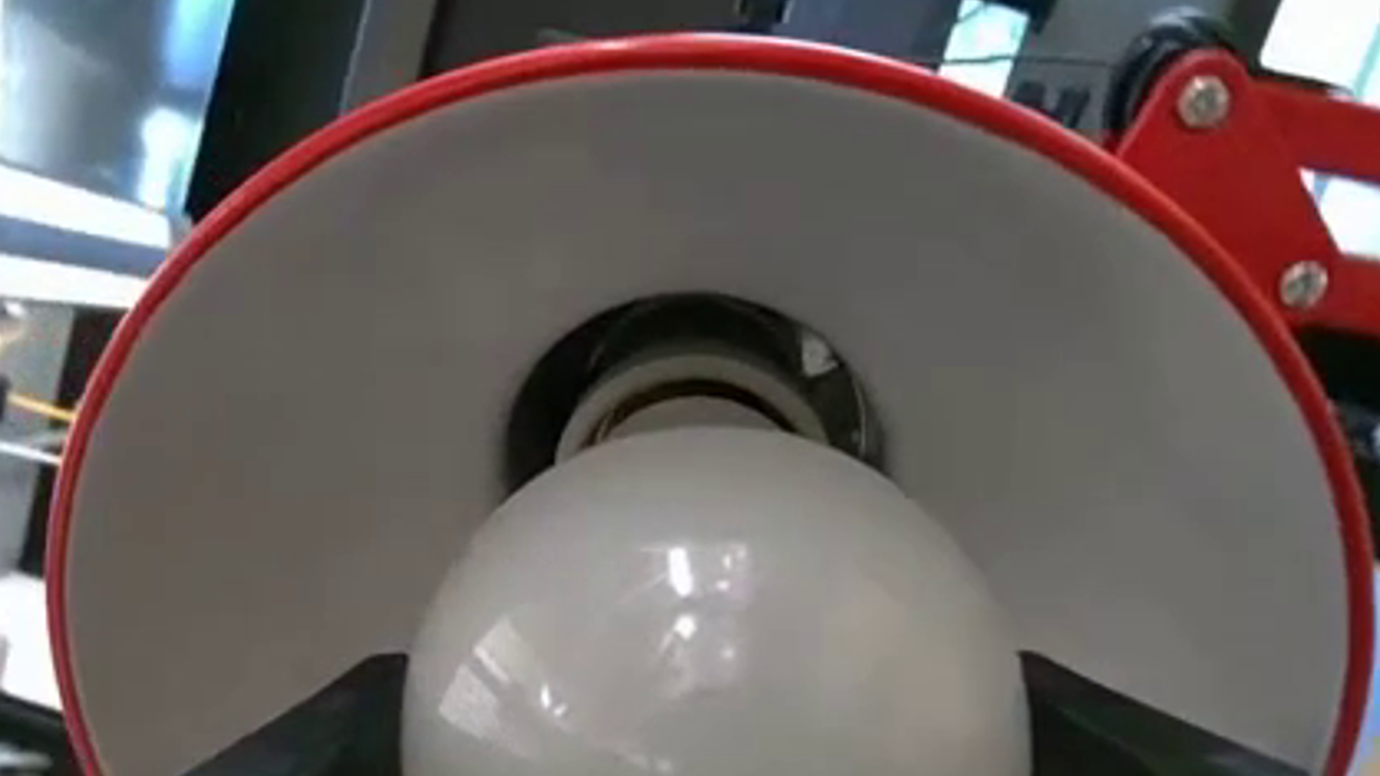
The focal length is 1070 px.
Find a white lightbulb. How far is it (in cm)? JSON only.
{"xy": [704, 728], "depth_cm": 8.5}
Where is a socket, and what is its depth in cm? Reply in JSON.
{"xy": [688, 391], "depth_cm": 12.7}
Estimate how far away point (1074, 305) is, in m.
0.113
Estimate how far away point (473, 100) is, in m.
0.105
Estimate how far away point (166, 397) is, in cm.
11.9
